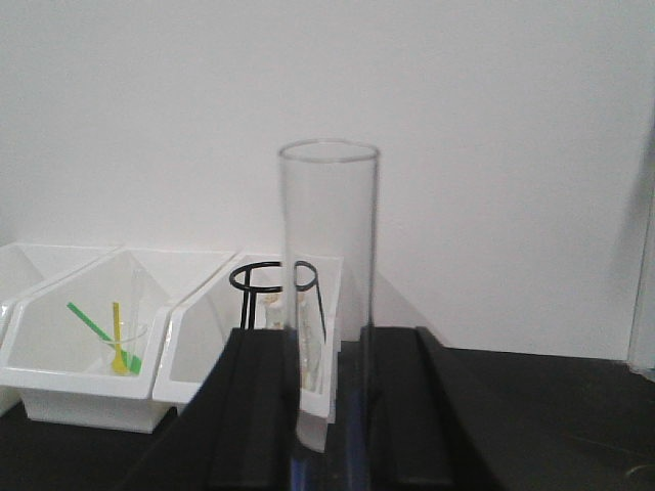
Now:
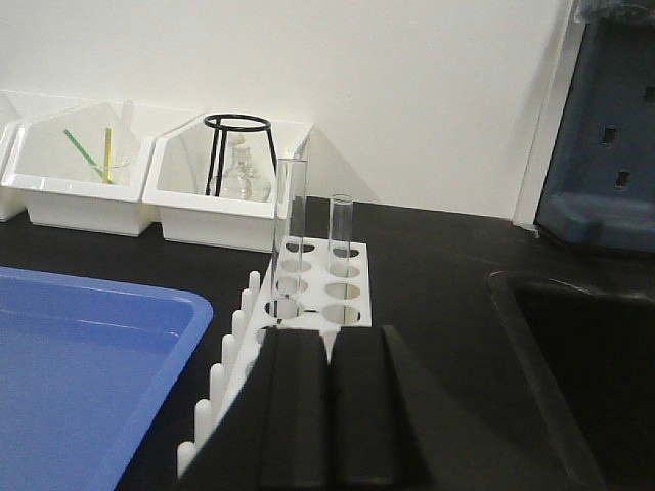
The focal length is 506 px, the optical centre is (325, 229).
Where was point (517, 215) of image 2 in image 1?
[632, 355]
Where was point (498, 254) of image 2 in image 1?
[625, 429]
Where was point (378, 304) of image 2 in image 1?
out of view
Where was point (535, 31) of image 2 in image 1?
[629, 134]
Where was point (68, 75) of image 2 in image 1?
[87, 223]
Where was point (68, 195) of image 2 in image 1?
[66, 391]
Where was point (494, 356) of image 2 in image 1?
out of view
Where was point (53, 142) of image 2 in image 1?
[59, 315]
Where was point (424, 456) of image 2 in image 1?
on the gripper
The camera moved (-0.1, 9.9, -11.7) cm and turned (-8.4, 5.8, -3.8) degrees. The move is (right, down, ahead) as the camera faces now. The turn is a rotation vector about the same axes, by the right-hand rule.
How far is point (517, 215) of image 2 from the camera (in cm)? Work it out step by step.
Same point in image 1: (632, 355)
Lens distortion: small
Corrected for the turn = (632, 355) rotated by (8.4, -5.8, 3.8) degrees = (553, 291)
Shift in y = 291 - 215 = 76 px
Pixels from centre = 291 - 229 = 62 px
Depth = (focal length * move down - pixels from centre * move ahead) / shift = (506 * 9.9 - 62 * (-11.7)) / 76 = (5009.4 - (-725.4)) / 76 = 5734.8 / 76 = 75.5 cm
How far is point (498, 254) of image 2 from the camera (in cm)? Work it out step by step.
Same point in image 1: (625, 429)
Lens distortion: small
Corrected for the turn = (625, 429) rotated by (8.4, -5.8, 3.8) degrees = (538, 356)
Shift in y = 356 - 254 = 102 px
Pixels from centre = 356 - 229 = 127 px
Depth = (focal length * move down - pixels from centre * move ahead) / shift = (506 * 9.9 - 127 * (-11.7)) / 102 = (5009.4 - (-1485.9)) / 102 = 6495.3 / 102 = 63.7 cm
